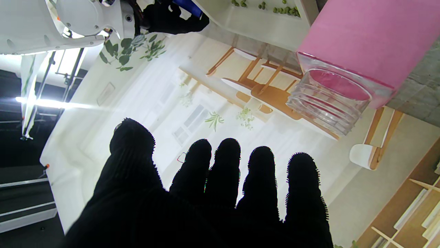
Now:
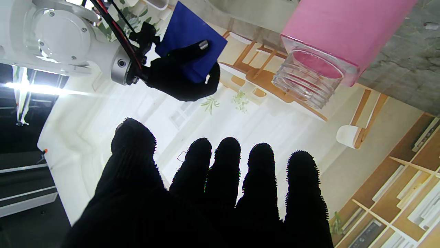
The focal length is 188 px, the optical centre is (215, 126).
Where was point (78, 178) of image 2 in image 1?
[78, 195]
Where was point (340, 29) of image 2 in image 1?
[369, 46]
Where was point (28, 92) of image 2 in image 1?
[34, 106]
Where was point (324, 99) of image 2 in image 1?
[349, 123]
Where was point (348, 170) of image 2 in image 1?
[364, 194]
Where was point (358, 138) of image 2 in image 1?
[374, 159]
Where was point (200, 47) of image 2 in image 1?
moved
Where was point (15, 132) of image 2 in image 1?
[19, 146]
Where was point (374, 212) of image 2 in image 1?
[397, 241]
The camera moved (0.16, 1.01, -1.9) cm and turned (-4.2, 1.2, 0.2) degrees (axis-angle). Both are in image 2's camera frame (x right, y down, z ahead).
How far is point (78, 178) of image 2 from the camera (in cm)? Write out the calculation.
In image 1: (78, 195)
Lens distortion: small
Corrected for the turn = (78, 195) rotated by (4.2, -1.2, -0.2) degrees = (75, 181)
Disparity in x = 75 - 78 = -3 px, too small to triangulate
Depth by eye ≈ 88.8 cm
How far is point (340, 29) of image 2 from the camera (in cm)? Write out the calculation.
In image 1: (369, 46)
Lens distortion: small
Corrected for the turn = (369, 46) rotated by (4.2, -1.2, -0.2) degrees = (367, 30)
Disparity in x = 367 - 340 = 27 px
Pixels from centre = 367 - 215 = 152 px
Depth = (focal length × move right - pixels from centre × move ahead) / disparity = (188 × 0.16 - 152 × (-1.9)) / 27 = (30.08 - (-288.8)) / 27 = 318.88 / 27 = 11.8 cm
